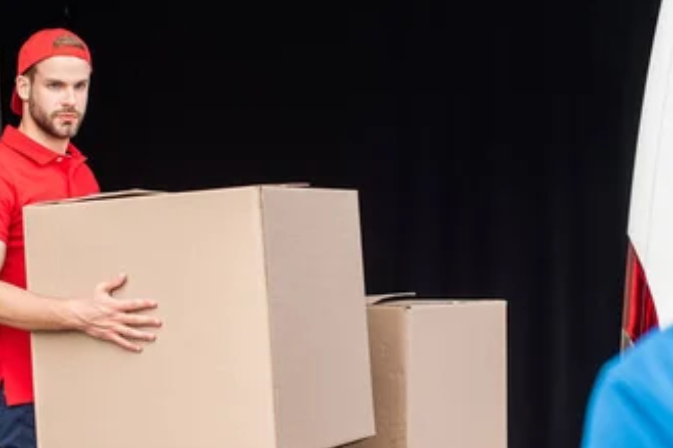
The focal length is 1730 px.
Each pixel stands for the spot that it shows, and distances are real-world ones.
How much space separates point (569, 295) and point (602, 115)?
68cm

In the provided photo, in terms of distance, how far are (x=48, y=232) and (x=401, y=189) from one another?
14.1ft

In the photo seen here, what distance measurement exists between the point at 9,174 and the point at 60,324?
0.46 m

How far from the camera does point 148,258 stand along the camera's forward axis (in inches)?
123

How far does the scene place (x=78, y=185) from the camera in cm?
366

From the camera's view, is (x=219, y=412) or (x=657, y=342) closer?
(x=657, y=342)

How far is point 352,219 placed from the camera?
3361 mm

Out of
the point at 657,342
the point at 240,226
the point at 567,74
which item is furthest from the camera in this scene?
the point at 567,74

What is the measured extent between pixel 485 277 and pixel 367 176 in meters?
1.00

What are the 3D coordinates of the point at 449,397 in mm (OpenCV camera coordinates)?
(235, 363, 3608)

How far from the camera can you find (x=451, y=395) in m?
3.61

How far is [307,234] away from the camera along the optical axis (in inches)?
125

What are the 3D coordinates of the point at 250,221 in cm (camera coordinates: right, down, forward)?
(-15, 0, 300)

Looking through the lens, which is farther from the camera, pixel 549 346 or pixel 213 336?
pixel 549 346

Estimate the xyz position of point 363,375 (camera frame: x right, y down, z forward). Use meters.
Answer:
(0.05, 0.29, 3.30)

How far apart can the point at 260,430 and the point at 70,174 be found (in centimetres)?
92

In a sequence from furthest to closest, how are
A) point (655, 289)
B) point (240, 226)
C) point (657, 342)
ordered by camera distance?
point (240, 226) → point (655, 289) → point (657, 342)

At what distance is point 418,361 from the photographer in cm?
351

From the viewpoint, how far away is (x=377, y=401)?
3.48 meters

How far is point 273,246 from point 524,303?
3663 millimetres

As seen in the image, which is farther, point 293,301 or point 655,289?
point 293,301

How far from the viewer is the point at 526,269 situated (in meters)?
6.65

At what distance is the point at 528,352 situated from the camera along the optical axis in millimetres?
6542
